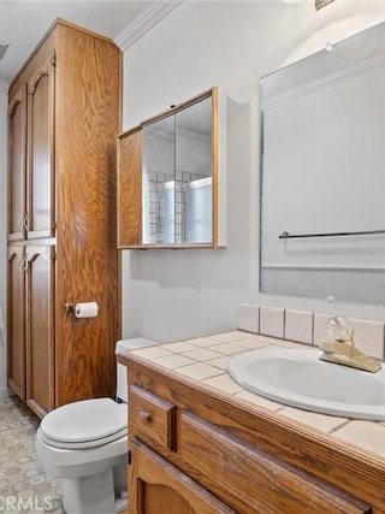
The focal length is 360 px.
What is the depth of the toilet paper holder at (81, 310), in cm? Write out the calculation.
Endpoints: (65, 310), (99, 307)
Physical size ~ 18.6 cm
Apparent size = sqrt((99 - 65)**2 + (310 - 307)**2) = 34 px
Depth = focal length * physical size / apparent size = 360 * 18.6 / 34 = 196.9 cm
